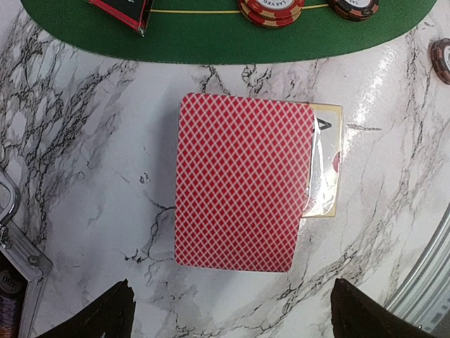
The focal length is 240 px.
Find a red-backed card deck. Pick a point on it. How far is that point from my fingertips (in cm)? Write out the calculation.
Where the fingertips would meet: at (231, 297), depth ≈ 9.3 cm
Red-backed card deck: at (244, 155), depth ≈ 10.9 cm
Ahead = object depth − fingertip depth = 10.9 − 9.3 = 1.6 cm
Right of the fingertips ≈ 0.6 cm
Down from the fingertips ≈ -6.2 cm
Straight-line distance = √(ahead² + right² + down²) = √(1.6² + 0.6² + (-6.2)²) = 6.4 cm
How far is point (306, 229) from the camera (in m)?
0.153
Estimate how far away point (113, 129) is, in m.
0.143
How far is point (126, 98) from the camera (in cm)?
14.0
